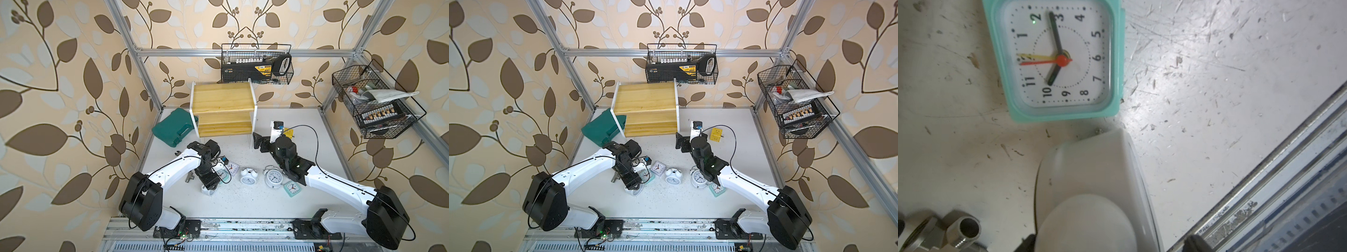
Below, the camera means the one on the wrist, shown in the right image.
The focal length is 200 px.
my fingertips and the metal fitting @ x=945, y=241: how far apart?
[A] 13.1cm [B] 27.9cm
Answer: A
